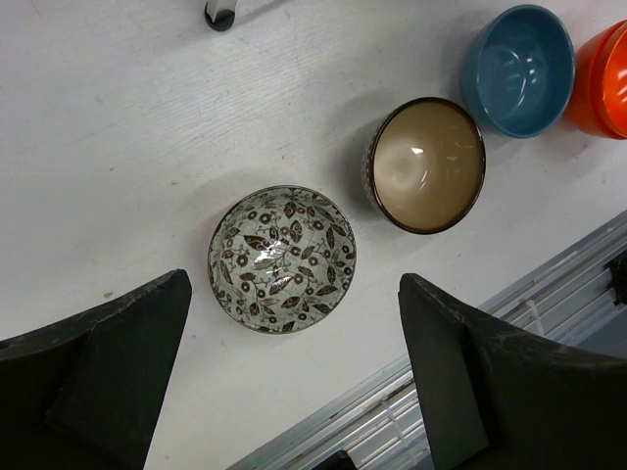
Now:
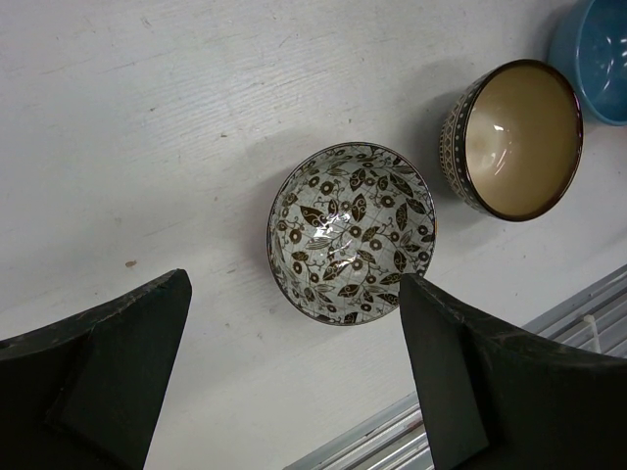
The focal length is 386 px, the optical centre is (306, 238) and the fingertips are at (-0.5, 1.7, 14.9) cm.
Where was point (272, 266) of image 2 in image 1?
[215, 292]
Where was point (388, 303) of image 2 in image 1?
[320, 311]
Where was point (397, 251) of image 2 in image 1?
[329, 266]
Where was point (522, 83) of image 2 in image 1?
[427, 115]
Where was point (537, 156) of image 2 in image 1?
[451, 173]
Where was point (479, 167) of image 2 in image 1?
[405, 185]
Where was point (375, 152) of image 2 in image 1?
[294, 191]
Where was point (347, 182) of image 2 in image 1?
[282, 212]
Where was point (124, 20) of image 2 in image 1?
[81, 100]
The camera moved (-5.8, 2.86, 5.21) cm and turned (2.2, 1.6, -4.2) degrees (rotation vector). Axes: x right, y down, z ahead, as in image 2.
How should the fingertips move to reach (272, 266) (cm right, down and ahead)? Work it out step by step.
In image 1: (215, 292)
Lens distortion: small
Without the rotation = (215, 292) rotated by (-2.2, -1.6, 4.2) degrees = (199, 300)
Parallax in x = 199 − 272 = -73 px
Pixels from centre = 199 − 306 = -107 px
Depth = (focal length × move right − pixels from centre × move ahead) ÷ parallax = (386 × (-5.8) − (-107) × 5.21) ÷ (-73) = (-2238.8 − (-557.47)) ÷ (-73) = -1681.33 ÷ (-73) = 23.0 cm
Right of the camera = (x − centre x) × depth ÷ focal length = (272 − 306) × 23.0 ÷ 386 = -2.0 cm
Down from the camera = (y − centre y) × depth ÷ focal length = (266 − 238) × 23.0 ÷ 386 = 1.7 cm
From the fingertips = (right, down, depth) − fingertips = (-2.0, 1.7, 23.0) − (-0.5, 1.7, 14.9) = (-1.5, 0.0, 8.1) cm
Would closing now pinch that exact spot? no
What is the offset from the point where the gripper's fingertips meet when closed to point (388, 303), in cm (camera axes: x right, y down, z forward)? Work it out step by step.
In image 1: (320, 311)
Lens distortion: small
Without the rotation = (320, 311) rotated by (-2.2, -1.6, 4.2) degrees = (303, 327)
Parallax in x = 303 − 388 = -85 px
Pixels from centre = 303 − 306 = -3 px
Depth = (focal length × move right − pixels from centre × move ahead) ÷ parallax = (386 × (-5.8) − (-3) × 5.21) ÷ (-85) = (-2238.8 − (-15.63)) ÷ (-85) = -2223.17 ÷ (-85) = 26.2 cm
Right of the camera = (x − centre x) × depth ÷ focal length = (388 − 306) × 26.2 ÷ 386 = 5.6 cm
Down from the camera = (y − centre y) × depth ÷ focal length = (303 − 238) × 26.2 ÷ 386 = 4.4 cm
From the fingertips = (right, down, depth) − fingertips = (5.6, 4.4, 26.2) − (-0.5, 1.7, 14.9) = (6.1, 2.7, 11.3) cm
Would closing now pinch that exact spot? no
